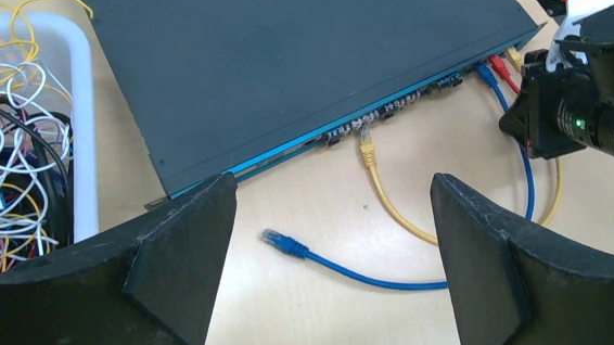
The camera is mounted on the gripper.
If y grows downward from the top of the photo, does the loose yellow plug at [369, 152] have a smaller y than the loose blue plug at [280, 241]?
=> yes
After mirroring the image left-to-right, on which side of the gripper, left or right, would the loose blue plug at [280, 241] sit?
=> right
